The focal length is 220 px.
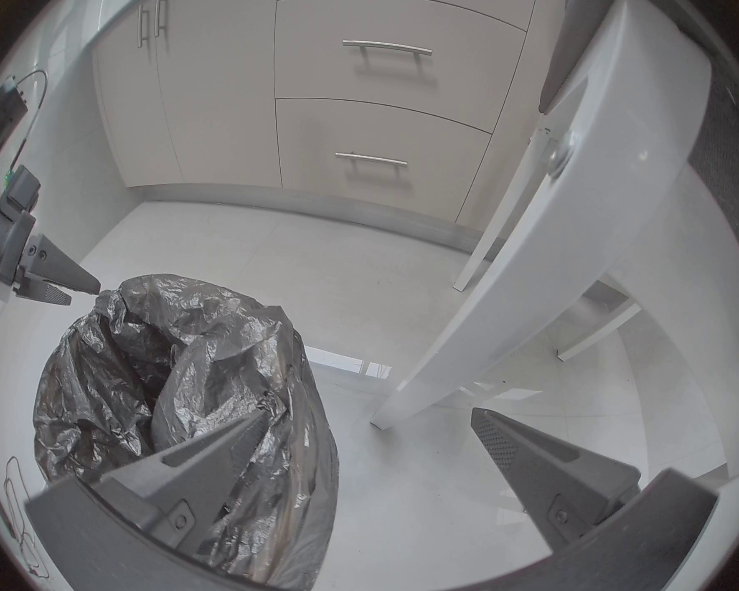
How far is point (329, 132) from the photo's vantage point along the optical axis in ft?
1.302

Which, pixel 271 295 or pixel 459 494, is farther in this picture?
pixel 271 295

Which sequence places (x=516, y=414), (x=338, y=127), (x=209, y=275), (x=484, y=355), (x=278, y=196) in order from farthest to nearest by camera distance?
(x=278, y=196)
(x=209, y=275)
(x=338, y=127)
(x=516, y=414)
(x=484, y=355)

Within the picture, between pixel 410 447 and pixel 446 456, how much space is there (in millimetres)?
65

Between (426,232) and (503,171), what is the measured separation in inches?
10.54

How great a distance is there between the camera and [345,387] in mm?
343

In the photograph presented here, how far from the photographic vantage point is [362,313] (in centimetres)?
44.3

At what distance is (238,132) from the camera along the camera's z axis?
1.320ft

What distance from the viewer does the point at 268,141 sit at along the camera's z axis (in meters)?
0.420

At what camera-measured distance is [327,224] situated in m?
0.620

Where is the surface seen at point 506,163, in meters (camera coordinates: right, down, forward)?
(0.287, -0.280, 0.371)

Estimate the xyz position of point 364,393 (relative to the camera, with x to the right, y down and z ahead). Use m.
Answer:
(-0.008, 0.163, 0.342)

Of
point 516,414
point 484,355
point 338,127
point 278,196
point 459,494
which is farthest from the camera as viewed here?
point 278,196

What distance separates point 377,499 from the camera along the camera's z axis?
238mm

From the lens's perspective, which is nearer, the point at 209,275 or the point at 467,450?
the point at 467,450

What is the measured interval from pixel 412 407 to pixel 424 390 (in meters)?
0.049

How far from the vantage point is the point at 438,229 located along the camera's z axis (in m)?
0.591

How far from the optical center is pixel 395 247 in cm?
59.2

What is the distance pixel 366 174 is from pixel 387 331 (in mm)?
353

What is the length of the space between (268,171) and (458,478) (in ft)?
2.512

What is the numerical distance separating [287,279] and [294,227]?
0.208m

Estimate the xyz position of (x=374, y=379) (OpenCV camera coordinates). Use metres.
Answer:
(0.009, 0.145, 0.361)

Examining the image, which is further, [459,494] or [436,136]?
[436,136]
